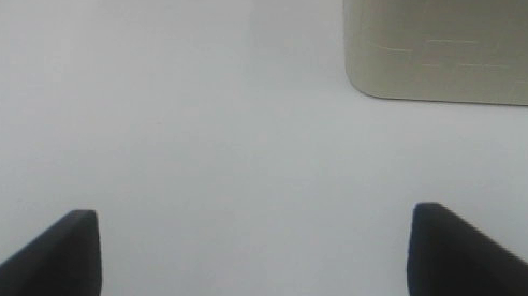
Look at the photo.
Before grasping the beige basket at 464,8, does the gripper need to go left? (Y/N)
N
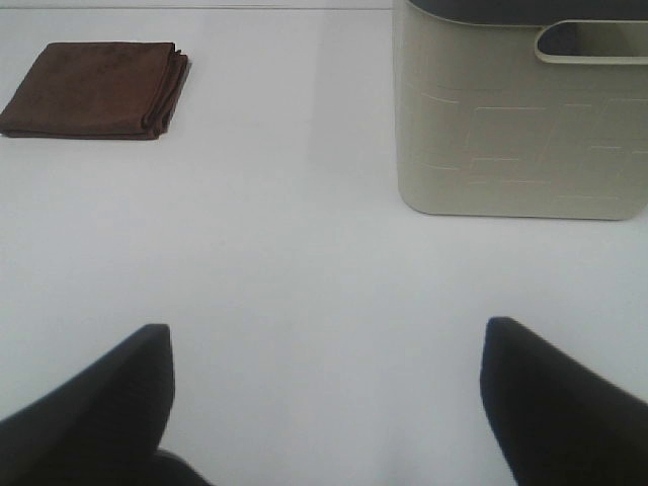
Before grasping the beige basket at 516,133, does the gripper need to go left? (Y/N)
N
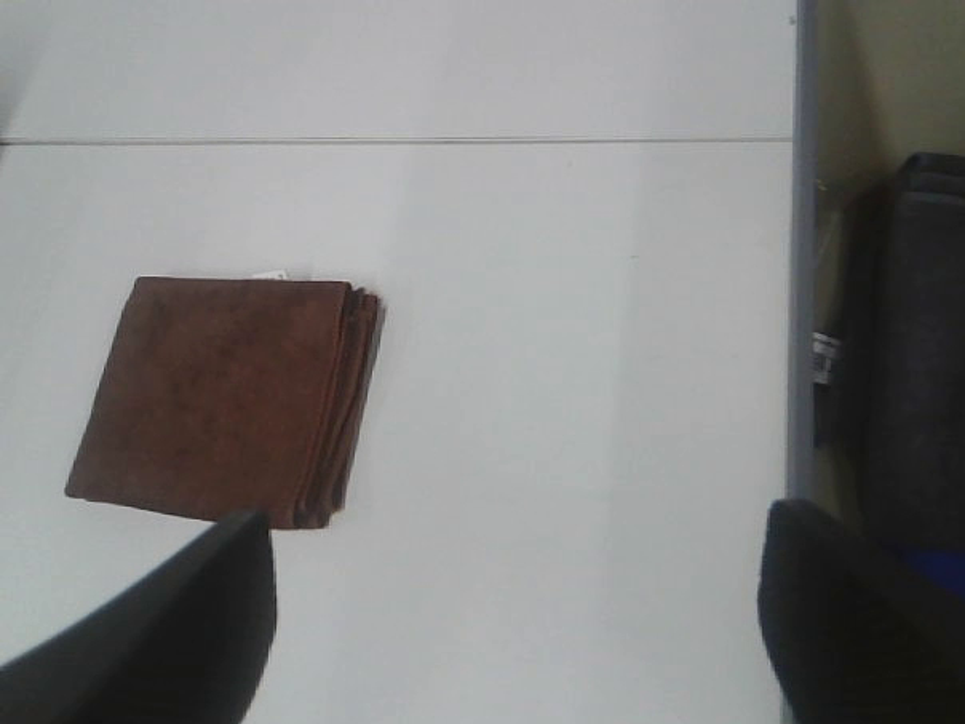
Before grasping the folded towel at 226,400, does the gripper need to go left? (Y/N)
Y
